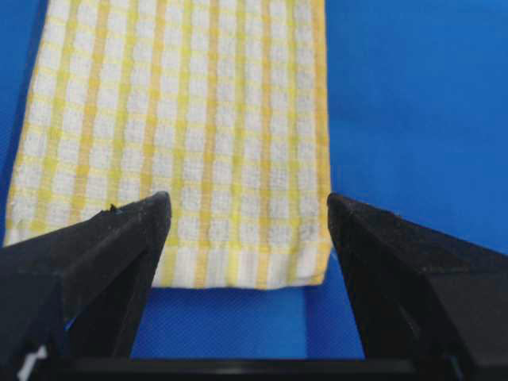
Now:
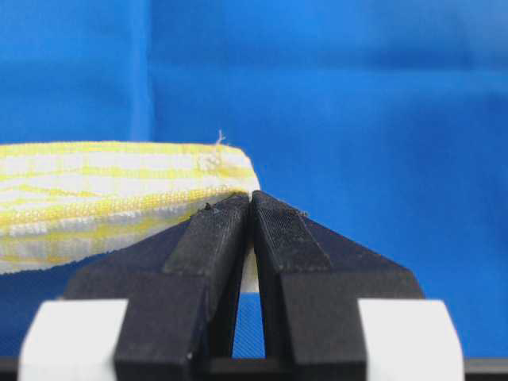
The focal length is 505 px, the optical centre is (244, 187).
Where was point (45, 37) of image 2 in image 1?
out of view
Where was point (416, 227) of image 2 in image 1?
out of view
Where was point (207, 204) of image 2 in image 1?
moved
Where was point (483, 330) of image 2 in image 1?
out of view
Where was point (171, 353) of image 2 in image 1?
on the gripper
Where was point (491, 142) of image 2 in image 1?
out of view
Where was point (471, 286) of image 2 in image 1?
out of view
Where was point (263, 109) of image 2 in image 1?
out of view
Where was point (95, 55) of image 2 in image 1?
out of view
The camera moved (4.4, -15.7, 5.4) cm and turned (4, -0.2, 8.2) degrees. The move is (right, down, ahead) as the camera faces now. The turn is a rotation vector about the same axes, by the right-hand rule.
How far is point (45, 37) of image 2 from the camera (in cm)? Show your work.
Match in image 1: out of view, so can't triangulate
Depth: about 27.9 cm
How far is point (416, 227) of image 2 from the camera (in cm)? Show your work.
Match in image 1: out of view, so can't triangulate
Depth: about 27.0 cm
